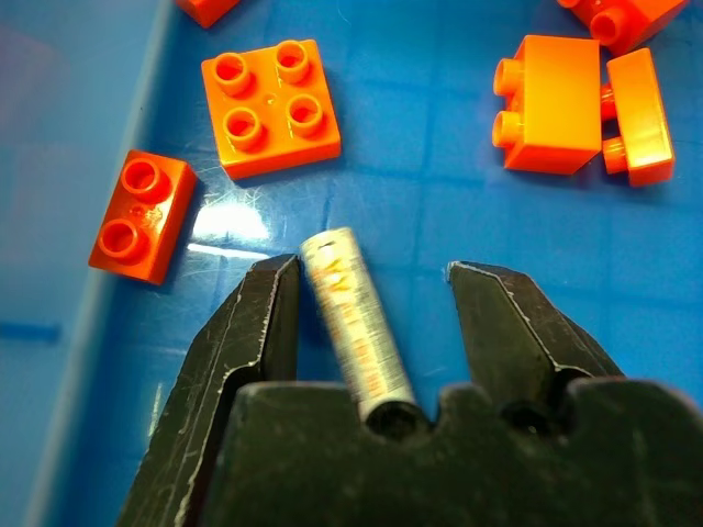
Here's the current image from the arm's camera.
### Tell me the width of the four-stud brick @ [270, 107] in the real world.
3.1 cm

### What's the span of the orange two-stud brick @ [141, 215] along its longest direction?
3.0 cm

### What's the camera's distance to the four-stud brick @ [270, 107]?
11.1 cm

